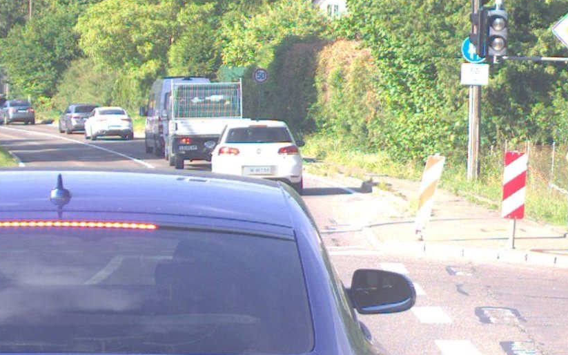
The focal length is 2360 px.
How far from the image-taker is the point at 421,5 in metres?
55.1

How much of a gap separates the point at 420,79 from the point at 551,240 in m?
29.5

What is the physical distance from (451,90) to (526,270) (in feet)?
105

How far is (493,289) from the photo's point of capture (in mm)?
22321

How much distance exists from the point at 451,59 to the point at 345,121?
25.1 metres

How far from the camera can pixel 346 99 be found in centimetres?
7744

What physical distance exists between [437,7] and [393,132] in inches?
588

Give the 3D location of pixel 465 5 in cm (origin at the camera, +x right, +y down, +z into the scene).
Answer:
(408, -385, 5315)

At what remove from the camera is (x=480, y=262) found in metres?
26.0

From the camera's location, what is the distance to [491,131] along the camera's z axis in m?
54.3

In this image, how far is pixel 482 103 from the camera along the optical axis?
55.7 meters

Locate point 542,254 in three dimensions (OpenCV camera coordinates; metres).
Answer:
(2.86, 0.85, 26.13)

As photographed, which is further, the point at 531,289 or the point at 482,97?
the point at 482,97

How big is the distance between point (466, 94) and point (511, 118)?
103 inches

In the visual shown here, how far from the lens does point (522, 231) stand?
3083 centimetres

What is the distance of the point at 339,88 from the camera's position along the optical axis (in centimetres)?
7880

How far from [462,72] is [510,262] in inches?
1050

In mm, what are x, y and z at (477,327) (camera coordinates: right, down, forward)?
(1459, 1119, 17758)

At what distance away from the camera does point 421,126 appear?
59.5 meters
